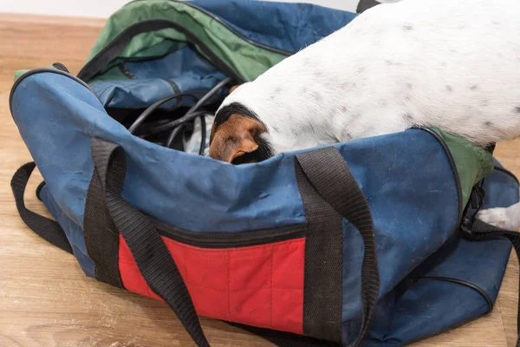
Question: how wide the black webbing strap at x=321, y=263 is (cm)?
Answer: Roughly 4.6 cm

Question: I'd like to know which is nearer the camera: the red fabric panel at x=235, y=282 or the black carry strap at x=33, y=217.
Answer: The red fabric panel

Question: Next: overall length of the red fabric panel at x=235, y=282. In cm, please.
Answer: Roughly 23.6 cm

Question: What distance separates the black webbing strap at x=321, y=263 from the camera (cm)?
Answer: Roughly 103.2 cm

